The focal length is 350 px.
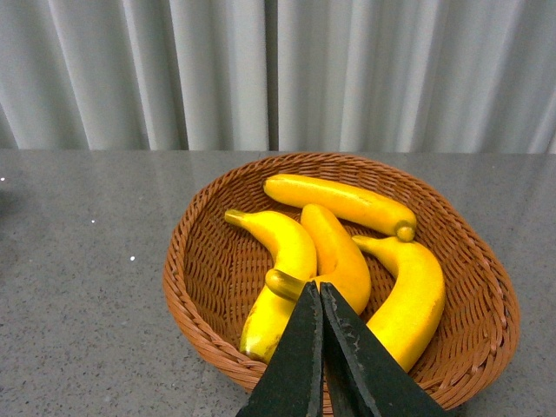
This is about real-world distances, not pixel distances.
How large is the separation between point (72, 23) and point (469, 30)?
0.637 m

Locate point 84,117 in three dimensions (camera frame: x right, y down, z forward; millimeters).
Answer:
(-353, -173, 625)

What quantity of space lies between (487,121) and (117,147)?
2.258 ft

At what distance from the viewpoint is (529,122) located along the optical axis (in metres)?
0.615

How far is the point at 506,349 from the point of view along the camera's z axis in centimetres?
19.5

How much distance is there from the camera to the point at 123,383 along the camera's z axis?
244 mm

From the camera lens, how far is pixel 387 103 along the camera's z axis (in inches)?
24.52

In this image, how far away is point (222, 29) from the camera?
569mm

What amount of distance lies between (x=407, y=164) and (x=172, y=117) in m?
0.433

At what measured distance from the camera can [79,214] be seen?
1.460ft

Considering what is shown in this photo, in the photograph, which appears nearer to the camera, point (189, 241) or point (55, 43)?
point (189, 241)

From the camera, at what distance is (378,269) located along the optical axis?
33.3 cm

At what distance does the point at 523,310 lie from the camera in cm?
30.4

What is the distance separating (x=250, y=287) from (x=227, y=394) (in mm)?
95

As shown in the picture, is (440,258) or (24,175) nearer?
(440,258)

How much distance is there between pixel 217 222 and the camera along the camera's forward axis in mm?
357

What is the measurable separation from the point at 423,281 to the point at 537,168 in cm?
46.3

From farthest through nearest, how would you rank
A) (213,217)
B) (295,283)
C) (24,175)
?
(24,175)
(213,217)
(295,283)

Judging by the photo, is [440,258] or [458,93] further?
[458,93]

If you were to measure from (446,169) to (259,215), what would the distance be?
37.5 centimetres

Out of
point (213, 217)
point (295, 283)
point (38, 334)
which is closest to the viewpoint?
point (295, 283)

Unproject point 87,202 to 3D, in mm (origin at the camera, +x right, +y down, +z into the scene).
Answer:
(-261, -13, 470)

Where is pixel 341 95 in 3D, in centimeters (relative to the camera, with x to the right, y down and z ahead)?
(11.4, -21.1, 61.8)
